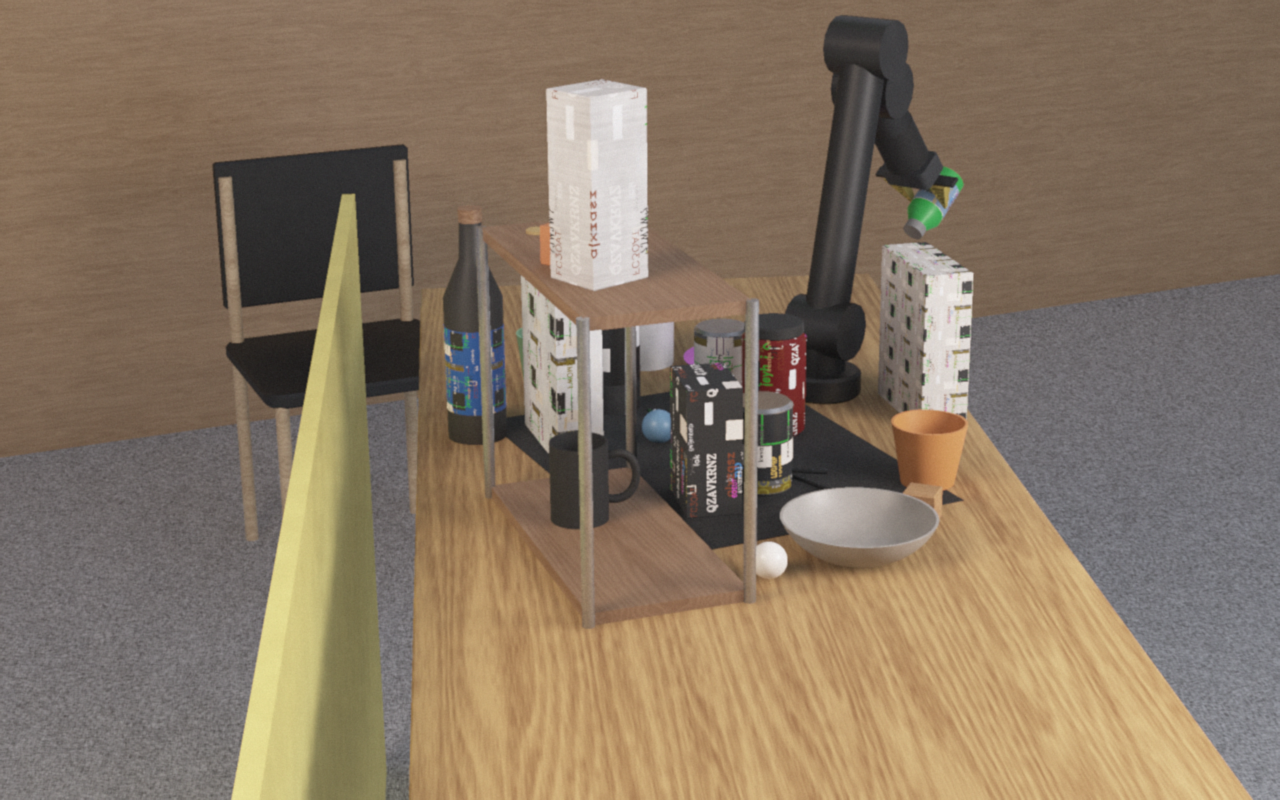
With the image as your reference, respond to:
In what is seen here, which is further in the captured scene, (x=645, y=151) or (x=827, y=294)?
(x=827, y=294)

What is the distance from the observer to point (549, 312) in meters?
2.539

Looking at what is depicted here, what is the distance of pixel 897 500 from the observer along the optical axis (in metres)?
2.366

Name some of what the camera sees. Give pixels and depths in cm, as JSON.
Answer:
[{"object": "bowl", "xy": [859, 525], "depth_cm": 236.7}, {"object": "bottle", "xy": [929, 208], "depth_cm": 295.8}]

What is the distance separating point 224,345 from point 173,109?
61.5 cm

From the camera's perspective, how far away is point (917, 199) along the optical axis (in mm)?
2970

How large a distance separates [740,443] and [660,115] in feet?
10.708

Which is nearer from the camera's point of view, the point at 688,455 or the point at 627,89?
the point at 627,89

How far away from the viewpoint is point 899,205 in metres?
5.942

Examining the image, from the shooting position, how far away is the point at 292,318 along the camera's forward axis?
531.4 cm

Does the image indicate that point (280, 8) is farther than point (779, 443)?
Yes

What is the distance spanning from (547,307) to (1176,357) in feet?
11.874

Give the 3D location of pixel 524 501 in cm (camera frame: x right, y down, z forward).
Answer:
(-13.5, 11.9, 243.3)

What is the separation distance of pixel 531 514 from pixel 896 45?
0.829 meters

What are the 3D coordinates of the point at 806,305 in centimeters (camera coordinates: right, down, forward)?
(22.3, -12.7, 278.7)

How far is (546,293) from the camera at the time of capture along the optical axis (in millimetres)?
2148

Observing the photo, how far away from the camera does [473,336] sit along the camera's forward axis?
2606mm

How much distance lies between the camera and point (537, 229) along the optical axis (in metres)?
2.352
